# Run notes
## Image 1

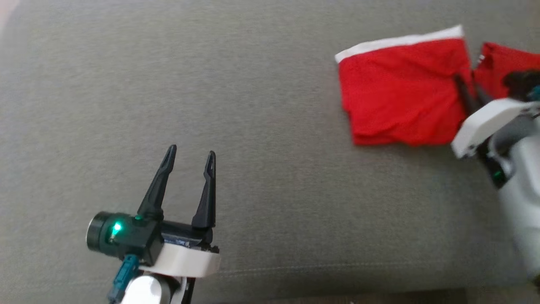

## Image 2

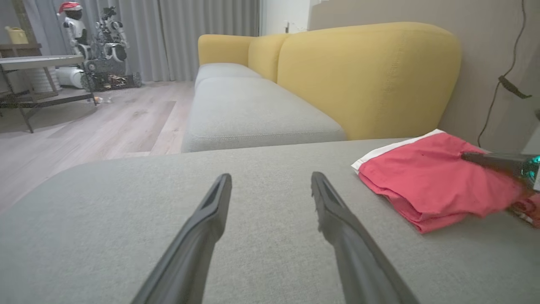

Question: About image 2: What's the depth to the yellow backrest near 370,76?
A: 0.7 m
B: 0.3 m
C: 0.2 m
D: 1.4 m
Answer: A

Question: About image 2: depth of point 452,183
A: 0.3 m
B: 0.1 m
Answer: A

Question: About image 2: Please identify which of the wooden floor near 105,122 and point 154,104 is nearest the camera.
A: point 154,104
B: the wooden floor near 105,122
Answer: B

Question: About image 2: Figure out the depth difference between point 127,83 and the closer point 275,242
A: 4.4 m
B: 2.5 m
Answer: B

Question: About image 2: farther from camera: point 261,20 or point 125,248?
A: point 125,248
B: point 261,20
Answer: B

